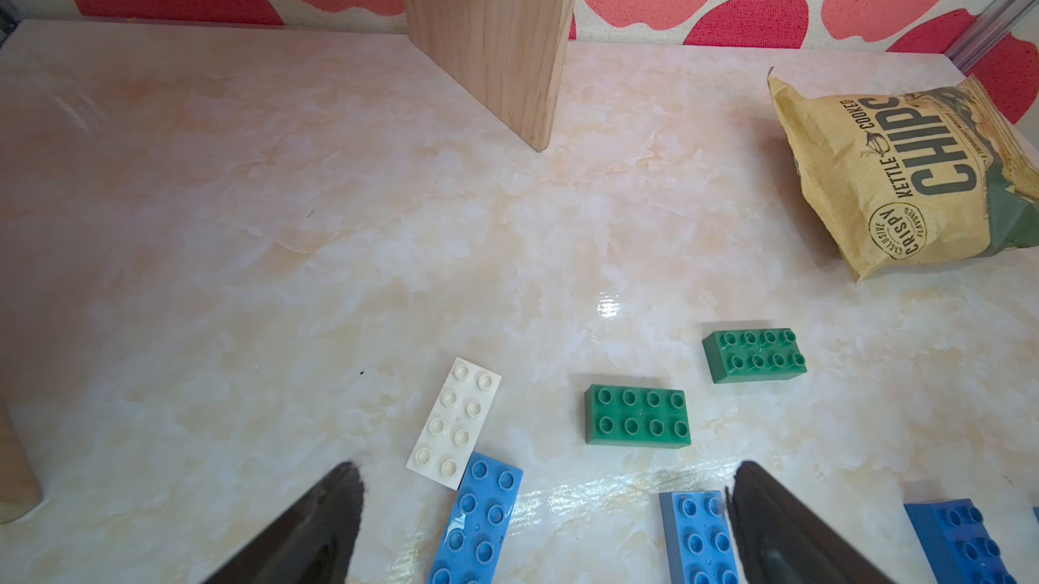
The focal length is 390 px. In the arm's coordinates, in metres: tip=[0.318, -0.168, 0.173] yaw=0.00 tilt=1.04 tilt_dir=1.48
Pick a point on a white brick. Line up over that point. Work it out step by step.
White brick: pixel (454, 423)
Going straight down, the gripper lands at: (512, 502)
Offset right in the picture ≈ -0.036 m
Offset up in the picture ≈ 0.037 m
Picture right, in the arm's axes = (cos(yaw), sin(yaw)) = (cos(0.00), sin(0.00)) = (1.000, 0.000)
Picture up, in the arm's axes = (-sin(yaw), cos(yaw)) = (0.000, 1.000)
Move = offset right × picture right + offset up × picture up = -0.036 × (1.000, 0.000) + 0.037 × (0.000, 1.000) = (-0.036, 0.037) m
Target = tip + move = (0.318, -0.168) + (-0.036, 0.037) = (0.282, -0.131) m
Distance to move = √((-0.036)² + 0.037²) = 0.052 m
Lined up already (within 0.02 m)? 0.052 ≥ 0.02, so no
